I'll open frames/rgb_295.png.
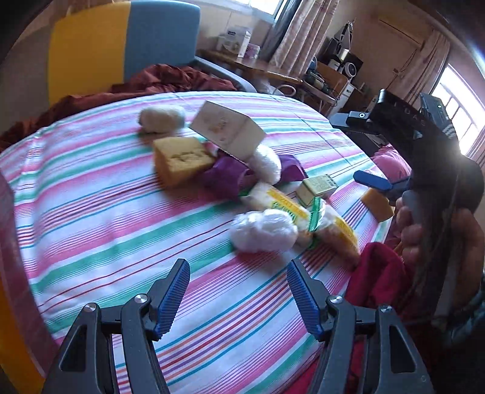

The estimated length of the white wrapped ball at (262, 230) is 6.9 cm.
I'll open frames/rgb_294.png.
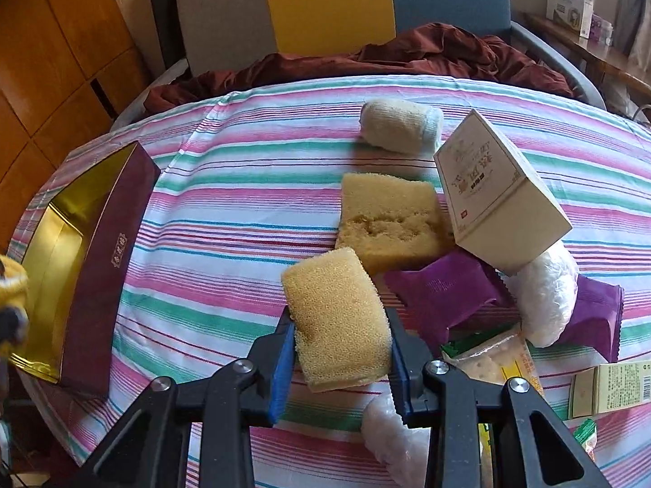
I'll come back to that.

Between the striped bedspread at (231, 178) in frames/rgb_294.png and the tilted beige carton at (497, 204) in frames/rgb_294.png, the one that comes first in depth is the tilted beige carton.
